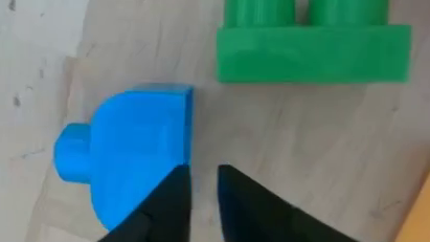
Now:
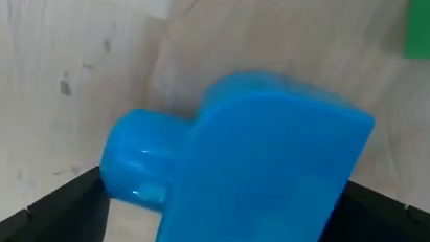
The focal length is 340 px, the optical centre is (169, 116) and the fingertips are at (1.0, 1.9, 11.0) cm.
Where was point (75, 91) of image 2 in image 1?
[22, 103]
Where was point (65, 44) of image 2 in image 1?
[15, 73]
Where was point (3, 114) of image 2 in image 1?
out of view
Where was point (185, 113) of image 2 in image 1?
[92, 118]
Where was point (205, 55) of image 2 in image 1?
[101, 79]
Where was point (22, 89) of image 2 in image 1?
out of view
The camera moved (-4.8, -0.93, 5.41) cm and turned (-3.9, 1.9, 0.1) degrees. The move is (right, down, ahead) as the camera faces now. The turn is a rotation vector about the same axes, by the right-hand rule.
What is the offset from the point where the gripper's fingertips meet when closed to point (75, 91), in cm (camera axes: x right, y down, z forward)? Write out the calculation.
Same point in image 1: (22, 103)
Lens distortion: small
Without the rotation = (22, 103) rotated by (3.9, -1.9, -0.1) degrees = (8, 80)
Parallax in x = 8 - 75 = -67 px
Pixels from centre = 8 - 169 = -161 px
Depth = (focal length * move right - pixels from centre * move ahead) / parallax = (340 * (-4.8) - (-161) * 5.41) / (-67) = (-1632 - (-871.01)) / (-67) = -760.99 / (-67) = 11.4 cm
Right of the camera = (x - centre x) * depth / focal length = (75 - 169) * 11.4 / 340 = -3.2 cm
Down from the camera = (y - centre y) * depth / focal length = (91 - 116) * 11.4 / 340 = -0.8 cm
Offset = (right, down, depth) - fingertips = (-3.2, -0.8, 11.4) - (1.0, 1.9, 11.0) = (-4.2, -2.7, 0.4) cm
Between the fingers? no
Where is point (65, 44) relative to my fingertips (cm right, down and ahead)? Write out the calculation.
Same point in image 1: (15, 73)
Lens distortion: small
Without the rotation = (15, 73) rotated by (3.9, -1.9, -0.1) degrees = (-1, 49)
Parallax in x = -1 - 65 = -66 px
Pixels from centre = -1 - 169 = -170 px
Depth = (focal length * move right - pixels from centre * move ahead) / parallax = (340 * (-4.8) - (-170) * 5.41) / (-66) = (-1632 - (-919.7)) / (-66) = -712.3 / (-66) = 10.8 cm
Right of the camera = (x - centre x) * depth / focal length = (65 - 169) * 10.8 / 340 = -3.3 cm
Down from the camera = (y - centre y) * depth / focal length = (44 - 116) * 10.8 / 340 = -2.3 cm
Offset = (right, down, depth) - fingertips = (-3.3, -2.3, 10.8) - (1.0, 1.9, 11.0) = (-4.3, -4.2, -0.2) cm
Between the fingers? no
